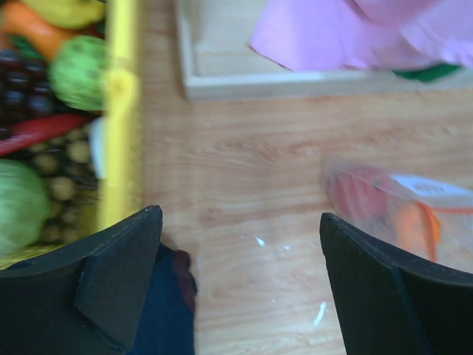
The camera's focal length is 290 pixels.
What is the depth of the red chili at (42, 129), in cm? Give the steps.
Actual size ≈ 2.4 cm
Endpoints: (39, 118), (46, 140)
Apparent size = √((46 − 39)² + (140 − 118)²) = 23 px
Depth = focal length × actual size ÷ apparent size = 290 × 2.4 ÷ 23 = 30.3 cm
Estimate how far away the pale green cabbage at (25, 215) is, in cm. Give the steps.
Actual size ≈ 8.2 cm
Endpoints: (25, 165), (25, 245)
Apparent size = 245 − 165 = 80 px
Depth = focal length × actual size ÷ apparent size = 290 × 8.2 ÷ 80 = 29.7 cm
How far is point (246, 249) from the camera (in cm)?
42.2
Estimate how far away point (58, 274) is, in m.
0.067
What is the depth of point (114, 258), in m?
0.096
